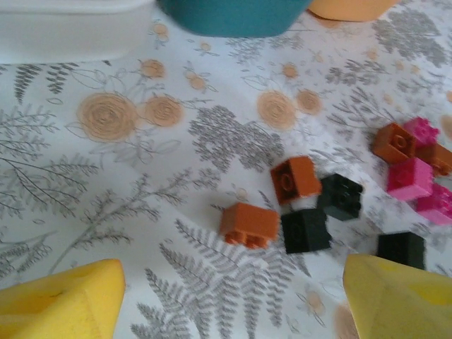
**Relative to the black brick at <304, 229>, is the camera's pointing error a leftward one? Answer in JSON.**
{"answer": "yes"}

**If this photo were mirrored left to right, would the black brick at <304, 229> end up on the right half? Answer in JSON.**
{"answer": "no"}

